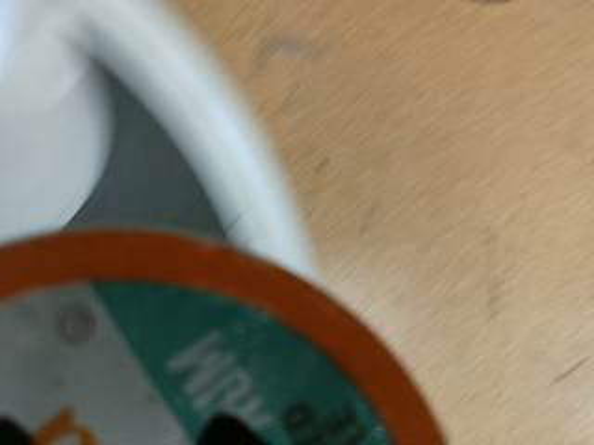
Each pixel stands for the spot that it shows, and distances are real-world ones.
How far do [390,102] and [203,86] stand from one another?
0.233 m

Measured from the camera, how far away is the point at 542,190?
1.264 feet

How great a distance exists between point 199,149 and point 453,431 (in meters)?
0.264

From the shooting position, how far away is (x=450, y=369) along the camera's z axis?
0.355m

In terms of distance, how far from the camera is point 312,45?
0.374 metres

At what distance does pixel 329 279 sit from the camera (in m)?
0.352

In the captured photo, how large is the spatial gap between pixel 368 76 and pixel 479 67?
0.080 meters

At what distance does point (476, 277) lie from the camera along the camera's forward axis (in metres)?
0.368

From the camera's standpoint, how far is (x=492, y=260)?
37.1 cm

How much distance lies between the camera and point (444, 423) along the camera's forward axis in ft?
1.145

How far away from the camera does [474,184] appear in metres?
0.378

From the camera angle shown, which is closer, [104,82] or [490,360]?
[104,82]

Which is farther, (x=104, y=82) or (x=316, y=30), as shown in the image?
(x=316, y=30)

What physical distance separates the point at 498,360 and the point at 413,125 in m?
0.161

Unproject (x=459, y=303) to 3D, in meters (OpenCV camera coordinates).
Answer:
(0.098, 0.052, 0.363)

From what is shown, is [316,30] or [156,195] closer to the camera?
[156,195]

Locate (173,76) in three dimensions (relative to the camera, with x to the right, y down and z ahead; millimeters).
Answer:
(-38, -42, 164)

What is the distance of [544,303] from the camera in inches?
14.67

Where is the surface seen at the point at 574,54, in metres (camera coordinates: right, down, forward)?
(0.190, -0.119, 0.405)

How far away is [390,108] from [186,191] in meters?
0.236

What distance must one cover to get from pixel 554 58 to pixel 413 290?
195mm
